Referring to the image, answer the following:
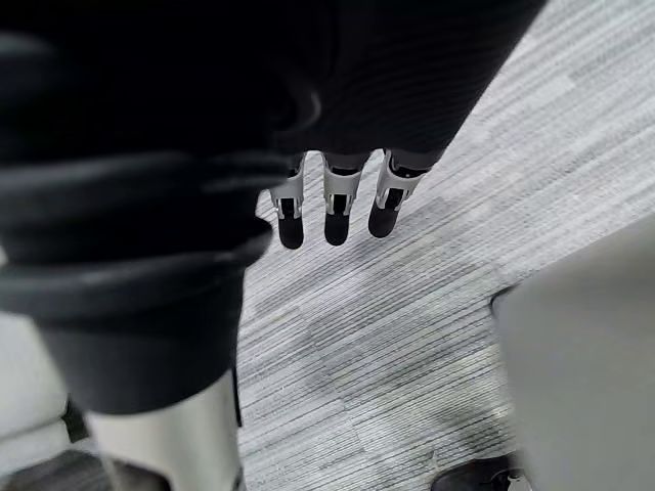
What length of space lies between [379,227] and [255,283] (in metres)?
0.475

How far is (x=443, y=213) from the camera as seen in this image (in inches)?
20.29

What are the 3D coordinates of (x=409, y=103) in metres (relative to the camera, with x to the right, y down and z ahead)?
(0.018, -0.030, 0.060)

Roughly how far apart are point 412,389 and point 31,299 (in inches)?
21.44

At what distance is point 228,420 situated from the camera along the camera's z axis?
6.9 cm

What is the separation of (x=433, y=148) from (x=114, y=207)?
0.073m

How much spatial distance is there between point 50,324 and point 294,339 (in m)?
0.561

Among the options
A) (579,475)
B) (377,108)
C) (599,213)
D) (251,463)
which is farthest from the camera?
(251,463)

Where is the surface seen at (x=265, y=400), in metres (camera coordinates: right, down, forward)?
(-0.103, 0.274, 0.600)

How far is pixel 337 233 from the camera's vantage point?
21.6 centimetres

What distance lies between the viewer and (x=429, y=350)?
505 mm

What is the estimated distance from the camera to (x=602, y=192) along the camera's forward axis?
1.447 feet

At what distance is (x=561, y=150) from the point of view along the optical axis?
464 mm

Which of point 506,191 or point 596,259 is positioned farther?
point 506,191

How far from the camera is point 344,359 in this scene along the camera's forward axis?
1.813 feet

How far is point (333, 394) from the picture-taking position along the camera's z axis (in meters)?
0.554

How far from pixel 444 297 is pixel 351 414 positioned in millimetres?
259

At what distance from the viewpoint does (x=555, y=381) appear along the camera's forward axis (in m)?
0.156

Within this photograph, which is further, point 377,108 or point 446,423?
point 446,423

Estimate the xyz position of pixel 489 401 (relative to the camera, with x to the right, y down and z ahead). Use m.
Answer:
(0.259, 0.215, 0.468)

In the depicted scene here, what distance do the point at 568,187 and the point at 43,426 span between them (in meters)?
0.934

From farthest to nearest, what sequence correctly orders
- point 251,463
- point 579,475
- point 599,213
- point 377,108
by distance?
point 251,463 → point 599,213 → point 579,475 → point 377,108

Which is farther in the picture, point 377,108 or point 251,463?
point 251,463
